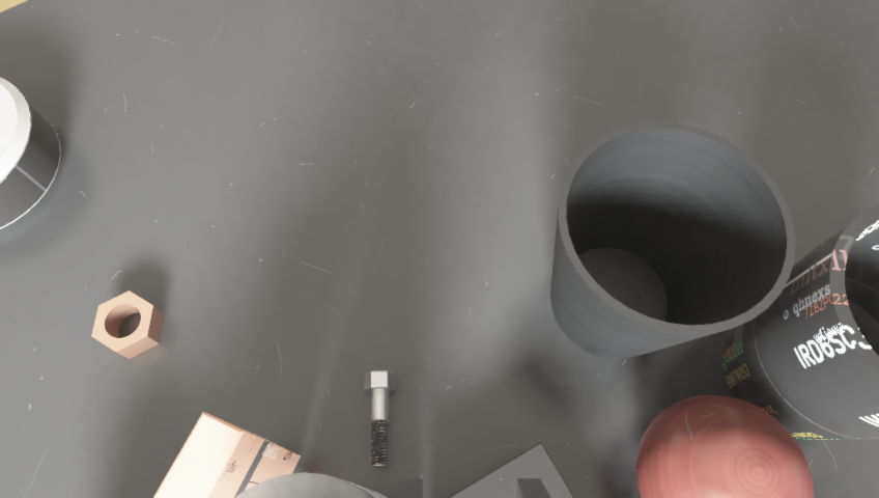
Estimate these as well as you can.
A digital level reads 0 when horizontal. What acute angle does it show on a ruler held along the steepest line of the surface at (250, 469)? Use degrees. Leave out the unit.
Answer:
90
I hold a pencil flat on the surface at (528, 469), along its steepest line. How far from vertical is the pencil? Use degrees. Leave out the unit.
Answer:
90
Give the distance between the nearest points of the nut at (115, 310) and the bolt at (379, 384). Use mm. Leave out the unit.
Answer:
101
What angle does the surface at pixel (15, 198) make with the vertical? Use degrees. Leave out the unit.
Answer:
0
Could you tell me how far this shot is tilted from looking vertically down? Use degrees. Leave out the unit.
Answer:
24
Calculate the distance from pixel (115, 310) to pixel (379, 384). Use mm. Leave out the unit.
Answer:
131
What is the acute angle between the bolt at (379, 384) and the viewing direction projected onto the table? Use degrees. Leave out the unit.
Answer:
2
